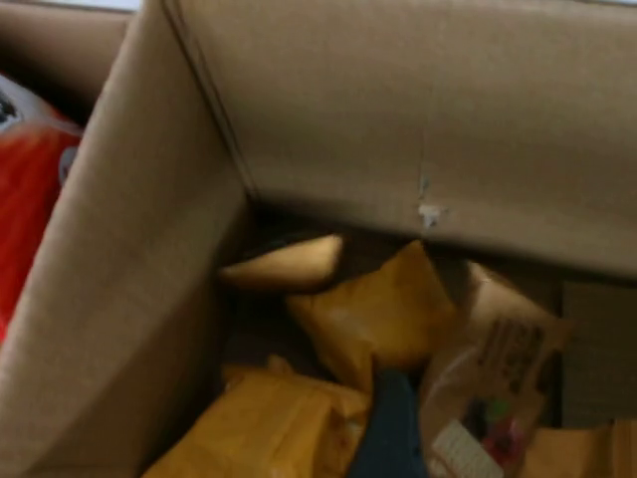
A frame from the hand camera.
Report the depth value at pixel <385, 381>. (in millimeters) -> About 108 millimetres.
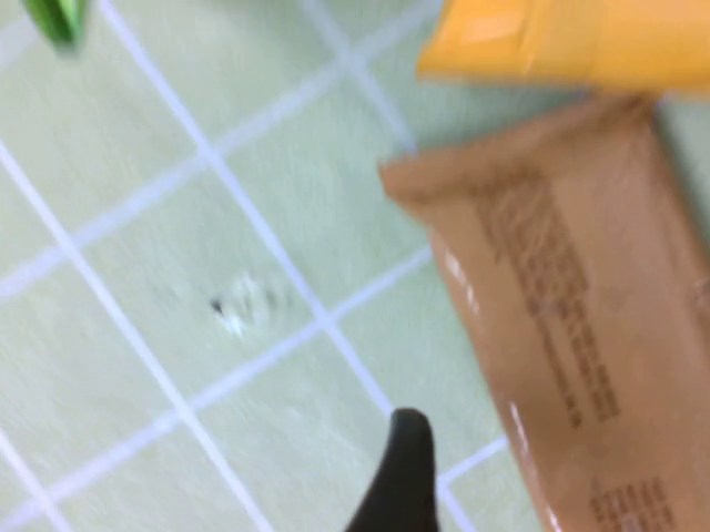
Report the depth value at pixel <189, 149>. (in millimeters) -> About 162 millimetres.
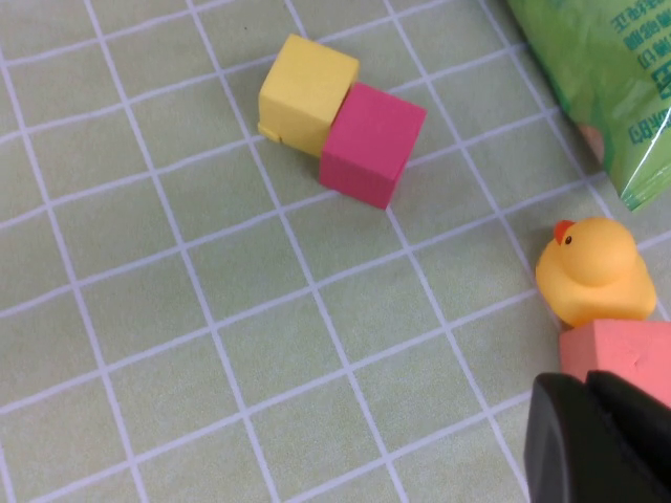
Report the depth value at the duck near <594, 275>. (in millimeters) -> About 267 millimetres.
